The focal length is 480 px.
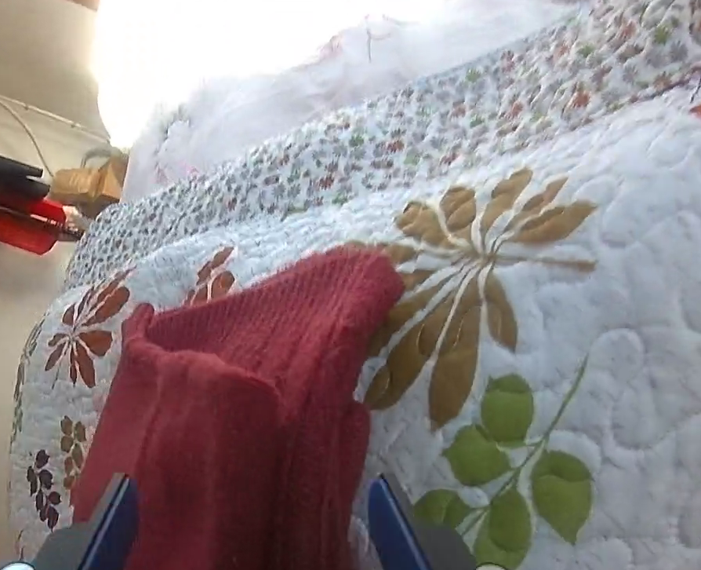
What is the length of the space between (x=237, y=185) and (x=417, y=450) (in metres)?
0.36

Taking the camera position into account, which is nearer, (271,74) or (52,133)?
(271,74)

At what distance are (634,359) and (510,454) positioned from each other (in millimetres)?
60

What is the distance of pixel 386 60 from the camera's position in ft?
2.05

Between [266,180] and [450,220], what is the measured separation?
24.7 centimetres

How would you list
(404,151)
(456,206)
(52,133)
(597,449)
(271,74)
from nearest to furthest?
(597,449), (456,206), (404,151), (271,74), (52,133)

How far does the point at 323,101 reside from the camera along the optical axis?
0.72m

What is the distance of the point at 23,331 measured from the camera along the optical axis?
6.927 ft

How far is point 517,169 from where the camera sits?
252 millimetres

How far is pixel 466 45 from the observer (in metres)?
0.54

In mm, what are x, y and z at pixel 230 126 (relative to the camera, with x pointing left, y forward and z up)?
(225, 905, 320)

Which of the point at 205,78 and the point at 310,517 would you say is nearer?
the point at 310,517

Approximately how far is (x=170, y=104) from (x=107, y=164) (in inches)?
60.95

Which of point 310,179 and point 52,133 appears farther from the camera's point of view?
point 52,133

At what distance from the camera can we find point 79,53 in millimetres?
1981

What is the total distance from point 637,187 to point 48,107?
9.854ft

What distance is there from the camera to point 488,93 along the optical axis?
1.250 ft

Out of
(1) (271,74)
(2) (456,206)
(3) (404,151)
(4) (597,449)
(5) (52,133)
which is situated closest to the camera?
(4) (597,449)

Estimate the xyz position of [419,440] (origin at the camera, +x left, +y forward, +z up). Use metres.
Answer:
(-0.030, 0.193, -0.063)

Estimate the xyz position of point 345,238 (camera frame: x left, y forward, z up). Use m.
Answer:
(0.003, 0.294, 0.028)

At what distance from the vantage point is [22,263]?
2.14m

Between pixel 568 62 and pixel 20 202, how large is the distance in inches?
90.13

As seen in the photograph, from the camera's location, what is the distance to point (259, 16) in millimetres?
1000
